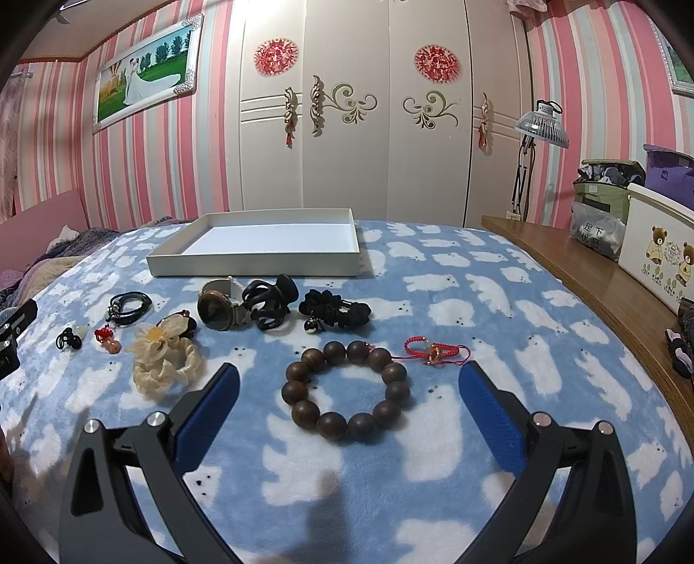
**what is distance between the cream flower scrunchie near (165,356) and the white wardrobe near (356,130)
Answer in cm. Format: JSON**
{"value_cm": 119.2}

**How far away from the viewer does the cream flower scrunchie near (165,356) sit? Answer in cm. Format: JSON**
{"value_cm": 17.6}

**Give the depth of the white wardrobe near (356,130) relative to the camera. Answer in cm. Format: JSON**
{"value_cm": 107.3}

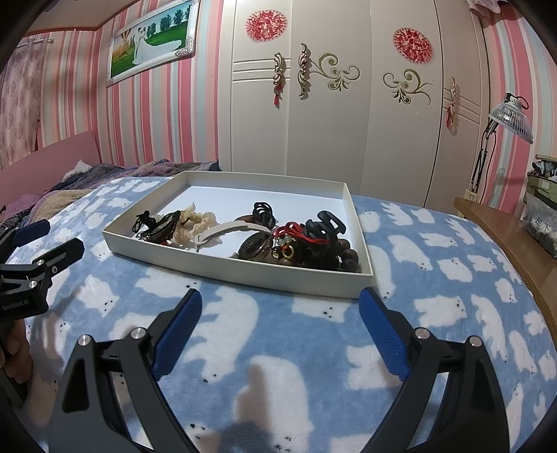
**what is distance between the point at (166,352) and the cream scrunchie near (195,223)
Answer in cm. Format: JSON**
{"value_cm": 22.7}

**How far away from the viewer does the cream scrunchie near (195,223) sit? Answer in cm. Format: JSON**
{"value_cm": 27.3}

**Give the depth of the shallow white tray near (244,275) relative to the camera. Answer in cm. Format: JSON**
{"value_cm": 19.8}

